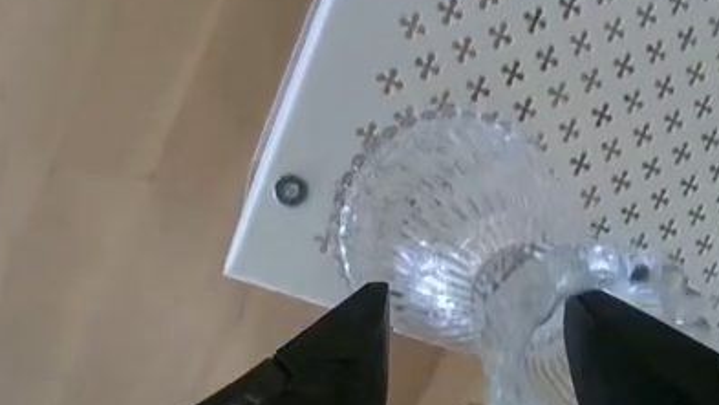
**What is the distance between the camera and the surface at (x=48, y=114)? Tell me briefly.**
Around 30.7 cm.

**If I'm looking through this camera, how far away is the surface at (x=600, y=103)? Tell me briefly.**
About 17.5 cm from the camera.

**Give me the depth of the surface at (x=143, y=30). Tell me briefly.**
Looks like 30.3 cm.

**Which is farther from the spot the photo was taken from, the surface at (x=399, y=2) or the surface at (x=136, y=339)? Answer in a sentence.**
The surface at (x=136, y=339) is the farther one.

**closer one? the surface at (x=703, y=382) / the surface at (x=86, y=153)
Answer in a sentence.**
That would be the surface at (x=703, y=382).

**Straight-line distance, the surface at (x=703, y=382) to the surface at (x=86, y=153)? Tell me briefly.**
About 30.8 cm apart.

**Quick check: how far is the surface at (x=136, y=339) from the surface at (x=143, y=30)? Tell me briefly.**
About 16.3 cm apart.

